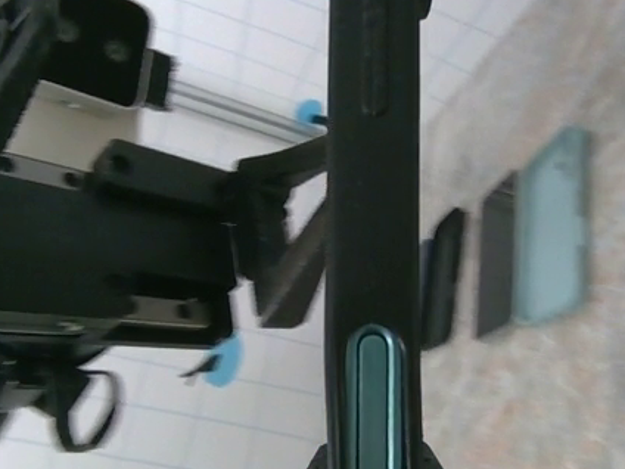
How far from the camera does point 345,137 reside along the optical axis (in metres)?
0.064

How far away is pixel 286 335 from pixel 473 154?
400mm

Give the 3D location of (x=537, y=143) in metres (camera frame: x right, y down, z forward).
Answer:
(0.197, -0.080, 0.495)

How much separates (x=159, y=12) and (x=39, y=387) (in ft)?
2.182

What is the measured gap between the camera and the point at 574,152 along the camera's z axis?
42.5cm

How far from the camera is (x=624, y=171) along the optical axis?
0.364 metres

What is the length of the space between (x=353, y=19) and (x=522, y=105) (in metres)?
0.528

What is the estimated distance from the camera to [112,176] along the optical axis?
0.196 m

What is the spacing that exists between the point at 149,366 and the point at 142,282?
0.655 metres

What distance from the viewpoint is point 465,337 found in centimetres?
52.2

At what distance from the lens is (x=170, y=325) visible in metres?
0.201

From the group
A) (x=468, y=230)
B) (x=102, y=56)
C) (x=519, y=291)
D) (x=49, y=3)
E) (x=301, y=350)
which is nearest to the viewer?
(x=49, y=3)

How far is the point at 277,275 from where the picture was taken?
200 mm

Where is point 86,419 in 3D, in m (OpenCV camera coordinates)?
(-0.297, 0.244, 0.772)

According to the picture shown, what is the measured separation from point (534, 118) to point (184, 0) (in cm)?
47.1

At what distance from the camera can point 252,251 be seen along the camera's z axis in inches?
8.45

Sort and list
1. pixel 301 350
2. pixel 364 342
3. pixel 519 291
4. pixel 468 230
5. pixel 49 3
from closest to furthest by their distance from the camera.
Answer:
pixel 364 342, pixel 49 3, pixel 519 291, pixel 468 230, pixel 301 350

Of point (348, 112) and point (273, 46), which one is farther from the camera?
point (273, 46)

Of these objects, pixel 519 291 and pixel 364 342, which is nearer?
pixel 364 342

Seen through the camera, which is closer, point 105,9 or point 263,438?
point 105,9

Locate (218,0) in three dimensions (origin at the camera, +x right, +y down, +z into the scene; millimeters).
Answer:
(-114, -288, 737)

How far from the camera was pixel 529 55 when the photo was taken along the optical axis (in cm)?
56.4

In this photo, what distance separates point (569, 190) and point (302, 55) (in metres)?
0.477
